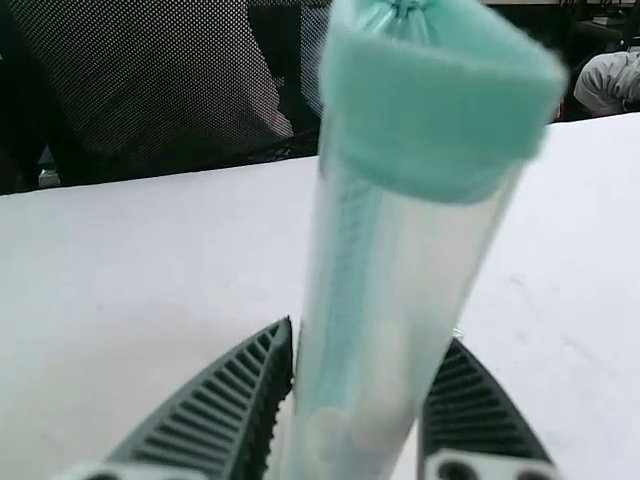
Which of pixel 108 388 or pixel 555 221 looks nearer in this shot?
pixel 108 388

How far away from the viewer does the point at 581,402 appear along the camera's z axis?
0.801 feet

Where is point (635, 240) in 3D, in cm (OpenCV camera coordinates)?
(24.4, -0.5, 35.0)

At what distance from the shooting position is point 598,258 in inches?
13.13

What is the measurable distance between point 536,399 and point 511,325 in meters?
0.053

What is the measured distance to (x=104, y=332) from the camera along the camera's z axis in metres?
0.276

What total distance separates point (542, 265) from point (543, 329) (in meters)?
0.064

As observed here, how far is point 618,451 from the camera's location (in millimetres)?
221

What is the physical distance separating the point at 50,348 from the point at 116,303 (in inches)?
1.75

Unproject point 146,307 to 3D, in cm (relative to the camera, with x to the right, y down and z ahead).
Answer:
(-11.1, 3.9, 29.0)

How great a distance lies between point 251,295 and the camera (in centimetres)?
29.5

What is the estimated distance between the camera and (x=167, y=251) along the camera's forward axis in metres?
0.333

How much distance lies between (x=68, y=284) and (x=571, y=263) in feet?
1.169

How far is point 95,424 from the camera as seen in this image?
228 mm

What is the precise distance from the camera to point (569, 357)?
268 millimetres

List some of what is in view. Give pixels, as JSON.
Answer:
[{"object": "pouch", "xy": [400, 250]}]

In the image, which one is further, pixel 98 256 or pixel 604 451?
pixel 98 256
